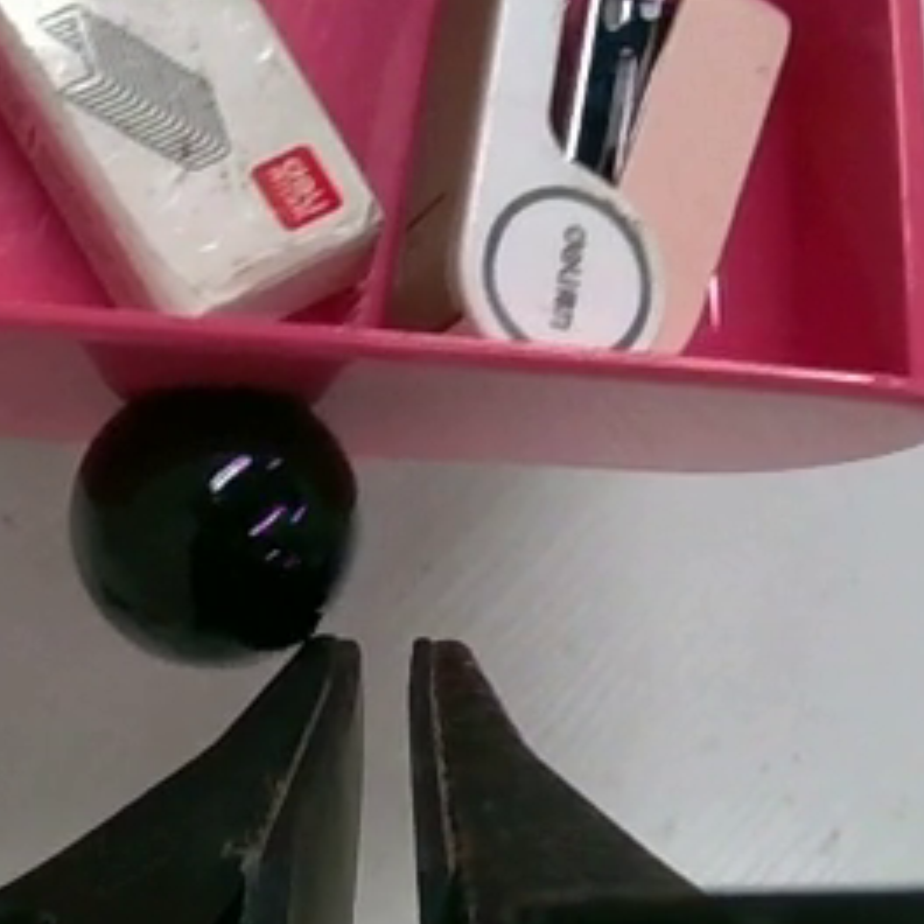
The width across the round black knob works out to 2.9 centimeters.
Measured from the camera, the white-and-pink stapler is 15.9 centimeters away.
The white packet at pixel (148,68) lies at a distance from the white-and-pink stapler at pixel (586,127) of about 5.0 centimeters.
